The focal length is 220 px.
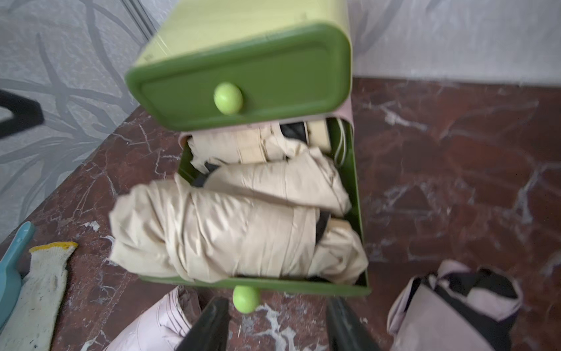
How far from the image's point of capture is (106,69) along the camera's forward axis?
2.048ft

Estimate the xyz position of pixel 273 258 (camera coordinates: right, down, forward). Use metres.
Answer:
(-0.005, 0.054, 0.157)

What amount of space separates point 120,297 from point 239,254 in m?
0.295

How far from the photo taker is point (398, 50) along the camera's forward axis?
0.433m

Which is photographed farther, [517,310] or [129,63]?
[129,63]

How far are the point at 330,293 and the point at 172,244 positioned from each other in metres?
0.116

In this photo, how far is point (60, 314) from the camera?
33.7 centimetres

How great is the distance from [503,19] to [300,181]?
1.342 ft

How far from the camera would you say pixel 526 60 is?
14.22 inches

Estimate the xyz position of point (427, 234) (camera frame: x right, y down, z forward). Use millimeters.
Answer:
(175, 66, 270)

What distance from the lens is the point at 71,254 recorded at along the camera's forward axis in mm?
400

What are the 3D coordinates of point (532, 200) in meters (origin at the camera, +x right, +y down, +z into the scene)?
(0.289, 0.026, 0.261)

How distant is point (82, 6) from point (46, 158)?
369 mm

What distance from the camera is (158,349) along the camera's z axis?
0.781ft

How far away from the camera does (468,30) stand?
0.366 m

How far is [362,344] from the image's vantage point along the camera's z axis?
66 mm

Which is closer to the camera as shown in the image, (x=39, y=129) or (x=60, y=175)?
(x=39, y=129)

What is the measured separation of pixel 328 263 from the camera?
0.161 m

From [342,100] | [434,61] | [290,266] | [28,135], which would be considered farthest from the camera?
[28,135]

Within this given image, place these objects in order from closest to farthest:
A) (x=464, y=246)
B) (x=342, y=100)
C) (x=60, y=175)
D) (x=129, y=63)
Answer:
(x=342, y=100) < (x=464, y=246) < (x=60, y=175) < (x=129, y=63)

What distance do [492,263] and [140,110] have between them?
78.4cm

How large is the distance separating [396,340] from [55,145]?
803mm

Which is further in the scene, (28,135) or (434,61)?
(28,135)
